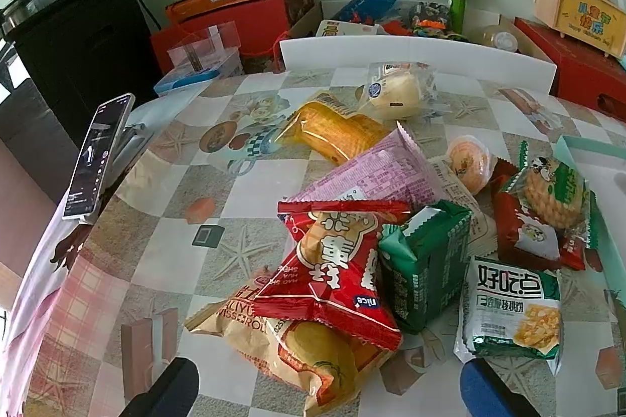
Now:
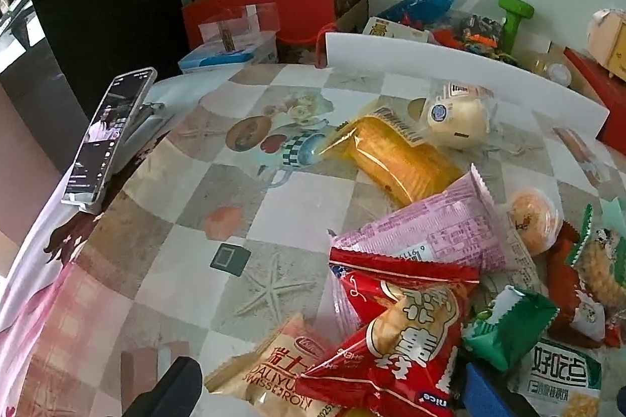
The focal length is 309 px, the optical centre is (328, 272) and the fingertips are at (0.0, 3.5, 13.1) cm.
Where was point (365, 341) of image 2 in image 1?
[296, 255]
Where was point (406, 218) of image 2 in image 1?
[338, 172]
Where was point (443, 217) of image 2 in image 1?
[369, 164]
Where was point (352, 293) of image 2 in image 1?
[294, 231]
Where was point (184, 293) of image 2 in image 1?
[171, 270]
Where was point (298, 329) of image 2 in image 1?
[259, 273]
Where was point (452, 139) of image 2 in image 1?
[391, 110]
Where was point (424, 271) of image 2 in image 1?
[355, 207]
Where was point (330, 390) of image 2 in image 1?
[280, 307]
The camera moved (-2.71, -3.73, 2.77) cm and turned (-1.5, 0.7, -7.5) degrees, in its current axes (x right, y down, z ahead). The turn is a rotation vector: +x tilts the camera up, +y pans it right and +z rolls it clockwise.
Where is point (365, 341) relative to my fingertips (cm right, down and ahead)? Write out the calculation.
Same point in image 1: (296, 255)
Lens distortion: small
With the camera's turn undone = (296, 255) rotated by (1.5, -0.7, 7.5) degrees = (295, 243)
Shift in y = 243 - 341 = -98 px
Pixels from centre = 243 - 272 = -29 px
Depth = (focal length · move down - pixels from centre · move ahead) / shift = (309 · (-3.73) - (-29) · 2.77) / (-98) = (-1152.57 - (-80.33)) / (-98) = -1072.24 / (-98) = 10.9 cm
Right of the camera = (x - centre x) · depth / focal length = (365 - 328) · 10.9 / 309 = 1.3 cm
Down from the camera = (y - centre y) · depth / focal length = (341 - 272) · 10.9 / 309 = 2.4 cm
Offset = (right, down, depth) - fingertips = (1.3, 2.4, 10.9) - (0.0, 3.5, 13.1) = (1.3, -1.1, -2.2) cm
Between the fingers? maybe
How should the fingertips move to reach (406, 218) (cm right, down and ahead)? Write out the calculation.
Same point in image 1: (338, 172)
Lens distortion: small
With the camera's turn undone = (338, 172) rotated by (1.5, -0.7, 7.5) degrees = (348, 165)
Shift in x = 348 - 406 = -58 px
Pixels from centre = 348 - 328 = 20 px
Depth = (focal length · move right - pixels from centre · move ahead) / shift = (309 · (-2.71) - 20 · 2.77) / (-58) = (-837.39 - 55.4) / (-58) = -892.79 / (-58) = 15.4 cm
Right of the camera ≈ 4.0 cm
Down from the camera ≈ -2.8 cm
Offset = (right, down, depth) - fingertips = (4.0, -2.8, 15.4) - (0.0, 3.5, 13.1) = (4.0, -6.3, 2.3) cm
Between the fingers? no
